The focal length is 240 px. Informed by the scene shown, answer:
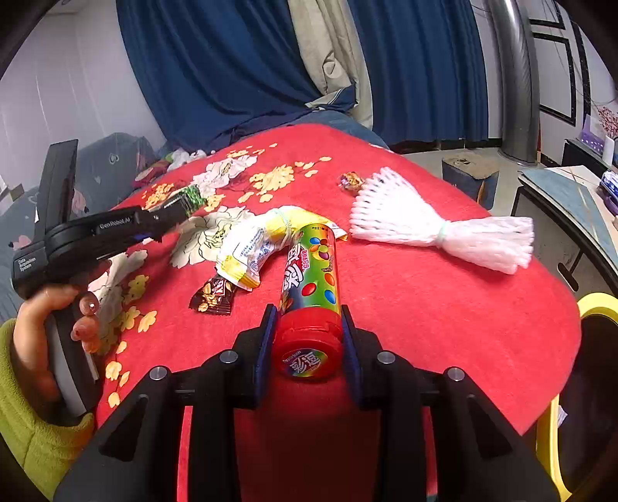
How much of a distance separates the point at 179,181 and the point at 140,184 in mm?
1076

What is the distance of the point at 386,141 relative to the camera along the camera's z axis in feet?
5.343

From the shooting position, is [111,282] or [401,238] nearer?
[401,238]

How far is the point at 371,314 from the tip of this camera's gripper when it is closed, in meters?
0.037

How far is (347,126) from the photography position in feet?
2.987

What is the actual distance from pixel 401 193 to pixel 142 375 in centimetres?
24.3

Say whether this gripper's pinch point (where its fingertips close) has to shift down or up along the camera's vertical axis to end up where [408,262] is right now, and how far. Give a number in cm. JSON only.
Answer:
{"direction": "up", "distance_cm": 3.0}

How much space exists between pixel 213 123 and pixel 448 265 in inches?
62.81

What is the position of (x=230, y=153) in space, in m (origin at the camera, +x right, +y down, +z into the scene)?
(-0.178, -0.235, 0.498)

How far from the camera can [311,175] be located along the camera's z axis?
302 millimetres

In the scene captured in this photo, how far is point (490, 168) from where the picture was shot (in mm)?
891

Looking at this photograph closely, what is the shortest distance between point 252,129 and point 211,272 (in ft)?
4.534

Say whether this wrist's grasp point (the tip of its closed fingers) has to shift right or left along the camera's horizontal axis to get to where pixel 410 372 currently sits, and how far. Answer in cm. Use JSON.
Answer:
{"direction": "right", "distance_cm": 3.4}

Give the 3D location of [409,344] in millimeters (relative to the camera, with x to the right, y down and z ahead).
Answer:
(55, 49, 113)

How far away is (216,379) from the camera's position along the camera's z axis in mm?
65

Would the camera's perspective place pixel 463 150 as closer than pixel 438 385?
No

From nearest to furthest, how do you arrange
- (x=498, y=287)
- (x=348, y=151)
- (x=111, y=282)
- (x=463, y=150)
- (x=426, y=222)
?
(x=498, y=287), (x=426, y=222), (x=111, y=282), (x=348, y=151), (x=463, y=150)

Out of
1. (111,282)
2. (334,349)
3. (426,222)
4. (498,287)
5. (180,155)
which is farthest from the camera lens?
(180,155)

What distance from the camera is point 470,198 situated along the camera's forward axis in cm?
20.4

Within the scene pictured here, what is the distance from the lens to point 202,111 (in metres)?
1.246

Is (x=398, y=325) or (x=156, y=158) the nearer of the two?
(x=398, y=325)

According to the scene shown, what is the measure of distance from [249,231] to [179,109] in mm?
1609

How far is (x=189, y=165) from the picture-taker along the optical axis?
0.524 m

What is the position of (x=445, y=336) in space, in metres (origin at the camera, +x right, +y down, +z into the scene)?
(0.077, 0.046, 0.109)

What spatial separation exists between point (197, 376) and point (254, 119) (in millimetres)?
1587

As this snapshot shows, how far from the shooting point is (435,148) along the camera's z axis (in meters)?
1.679

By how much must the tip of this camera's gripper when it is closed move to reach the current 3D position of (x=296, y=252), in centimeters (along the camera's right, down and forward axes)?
(-0.7, -3.7, 1.2)
